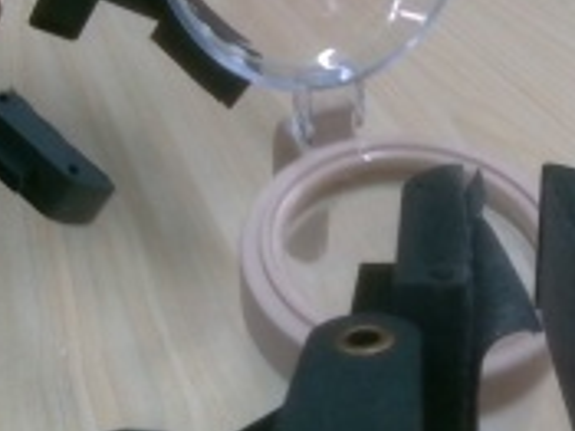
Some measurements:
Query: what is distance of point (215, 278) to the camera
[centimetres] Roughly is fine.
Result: It's roughly 29 centimetres from the lens.
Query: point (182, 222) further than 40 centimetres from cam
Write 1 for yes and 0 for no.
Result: 0
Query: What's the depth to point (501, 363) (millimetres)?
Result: The depth is 131 millimetres.
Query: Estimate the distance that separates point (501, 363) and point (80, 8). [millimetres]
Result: It comes to 210 millimetres.
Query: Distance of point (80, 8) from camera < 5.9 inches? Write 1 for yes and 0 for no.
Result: 0
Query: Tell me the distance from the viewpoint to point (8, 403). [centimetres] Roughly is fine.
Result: Maybe 25 centimetres.
